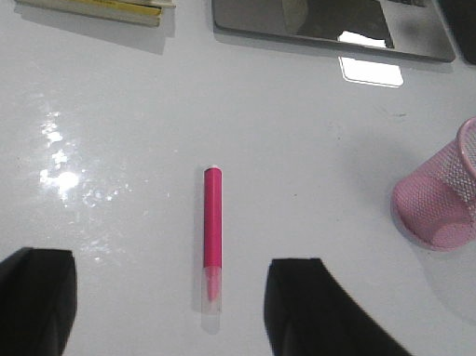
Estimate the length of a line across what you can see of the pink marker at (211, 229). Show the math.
Actual size ≈ 12.6 cm
Edge pixels: (211, 167), (211, 313)
Size in pixels = 313 - 167 = 146 px
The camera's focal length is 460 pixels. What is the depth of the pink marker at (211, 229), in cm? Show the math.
Depth = focal length · actual size / size in pixels = 460 · 12.6 / 146 = 39.7 cm
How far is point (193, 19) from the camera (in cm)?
52.4
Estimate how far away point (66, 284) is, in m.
0.10
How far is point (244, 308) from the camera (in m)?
0.36
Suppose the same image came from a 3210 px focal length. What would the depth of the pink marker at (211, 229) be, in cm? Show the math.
Depth = focal length · actual size / size in pixels = 3210 · 12.6 / 146 = 277.0 cm
